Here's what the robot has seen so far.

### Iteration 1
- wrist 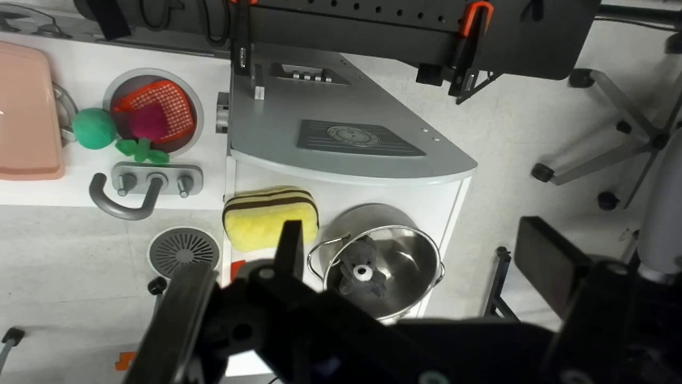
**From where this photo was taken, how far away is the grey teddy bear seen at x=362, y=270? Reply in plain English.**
41.2 cm.

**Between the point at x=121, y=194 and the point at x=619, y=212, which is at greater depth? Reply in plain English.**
The point at x=619, y=212.


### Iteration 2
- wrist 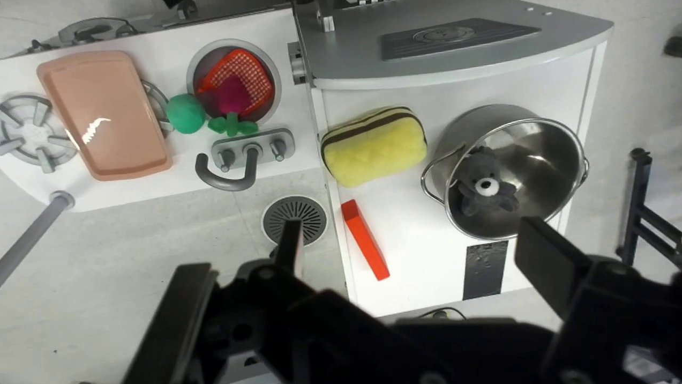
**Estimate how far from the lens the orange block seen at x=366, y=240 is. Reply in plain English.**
The orange block seen at x=366, y=240 sits about 38.7 cm away.

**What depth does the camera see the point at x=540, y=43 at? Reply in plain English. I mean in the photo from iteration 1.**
Estimated at 50.3 cm.


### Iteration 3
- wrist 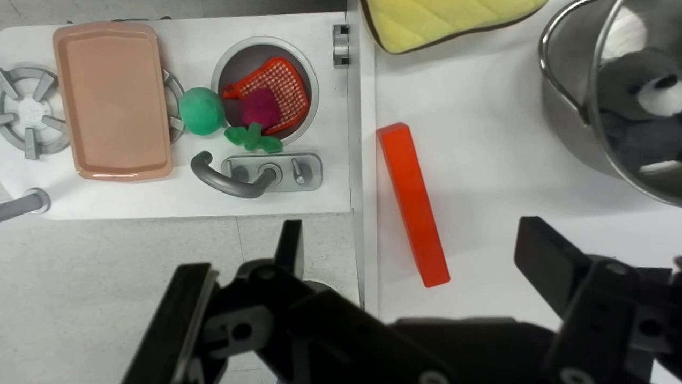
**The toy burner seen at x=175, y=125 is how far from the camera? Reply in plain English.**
The toy burner seen at x=175, y=125 sits about 58.0 cm away.

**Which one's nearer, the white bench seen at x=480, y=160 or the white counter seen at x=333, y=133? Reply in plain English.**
Should be the white bench.

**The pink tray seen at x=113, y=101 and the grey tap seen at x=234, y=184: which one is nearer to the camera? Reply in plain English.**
The grey tap, I think.

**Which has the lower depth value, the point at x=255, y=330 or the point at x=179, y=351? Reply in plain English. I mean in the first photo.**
The point at x=179, y=351 is closer.


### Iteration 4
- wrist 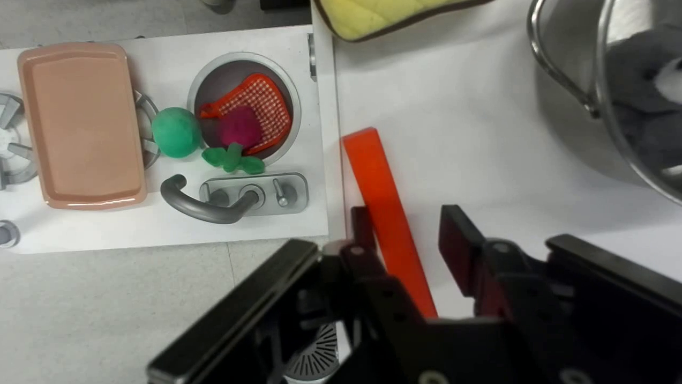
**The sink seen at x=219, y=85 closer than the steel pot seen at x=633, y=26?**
nope

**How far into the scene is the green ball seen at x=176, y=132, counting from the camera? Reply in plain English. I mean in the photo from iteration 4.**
The green ball seen at x=176, y=132 sits about 51.2 cm away.

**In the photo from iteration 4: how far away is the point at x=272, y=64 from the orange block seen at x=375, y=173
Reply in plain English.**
They're about 41.8 cm apart.

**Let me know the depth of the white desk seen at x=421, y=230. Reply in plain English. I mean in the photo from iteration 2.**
Estimated at 42.8 cm.

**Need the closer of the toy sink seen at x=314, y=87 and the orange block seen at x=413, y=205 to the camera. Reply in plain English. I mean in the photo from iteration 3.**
The nearer one is the orange block.

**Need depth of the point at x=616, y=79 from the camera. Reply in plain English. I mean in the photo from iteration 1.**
Its depth is about 135.8 cm.

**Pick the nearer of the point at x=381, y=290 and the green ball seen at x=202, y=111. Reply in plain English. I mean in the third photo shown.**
The point at x=381, y=290 is closer.

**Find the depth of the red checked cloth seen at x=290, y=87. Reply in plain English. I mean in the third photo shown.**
It's about 61.6 cm away.

